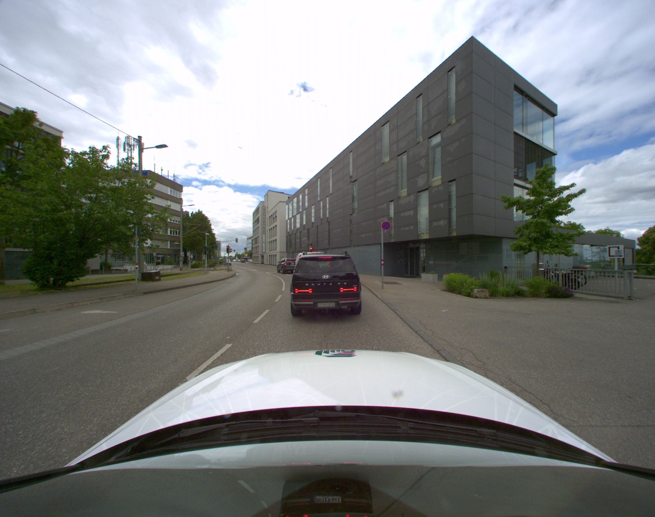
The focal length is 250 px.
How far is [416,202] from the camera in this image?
16.6 meters

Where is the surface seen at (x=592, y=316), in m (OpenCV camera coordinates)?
(6.53, 1.47, 6.14)

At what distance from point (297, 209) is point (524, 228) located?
35653 millimetres

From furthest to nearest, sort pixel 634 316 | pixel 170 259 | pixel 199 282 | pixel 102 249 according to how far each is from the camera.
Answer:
pixel 170 259
pixel 199 282
pixel 102 249
pixel 634 316

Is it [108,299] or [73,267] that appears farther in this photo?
[73,267]

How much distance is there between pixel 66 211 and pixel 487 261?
2197 cm

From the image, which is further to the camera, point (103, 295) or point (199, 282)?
point (199, 282)

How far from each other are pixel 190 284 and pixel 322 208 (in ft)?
65.4

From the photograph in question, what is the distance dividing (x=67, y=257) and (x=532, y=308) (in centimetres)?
1826

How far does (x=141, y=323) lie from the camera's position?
20.8ft

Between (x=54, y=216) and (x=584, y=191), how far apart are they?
20.0 meters

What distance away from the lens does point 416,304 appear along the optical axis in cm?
763

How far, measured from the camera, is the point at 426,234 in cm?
1614

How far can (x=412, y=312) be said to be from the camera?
649cm

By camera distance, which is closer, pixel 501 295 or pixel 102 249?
pixel 501 295

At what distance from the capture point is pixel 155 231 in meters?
13.1

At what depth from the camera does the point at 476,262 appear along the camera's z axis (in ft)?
53.2

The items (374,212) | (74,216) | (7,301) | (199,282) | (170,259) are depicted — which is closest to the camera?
(7,301)

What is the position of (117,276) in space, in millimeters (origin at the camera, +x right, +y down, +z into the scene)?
(-22346, 1942, 25482)

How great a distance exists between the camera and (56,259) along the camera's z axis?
427 inches

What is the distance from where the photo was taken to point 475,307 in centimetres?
723

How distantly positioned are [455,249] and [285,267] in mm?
15714

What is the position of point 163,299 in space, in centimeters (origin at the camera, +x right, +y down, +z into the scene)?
(-695, 174, 1012)
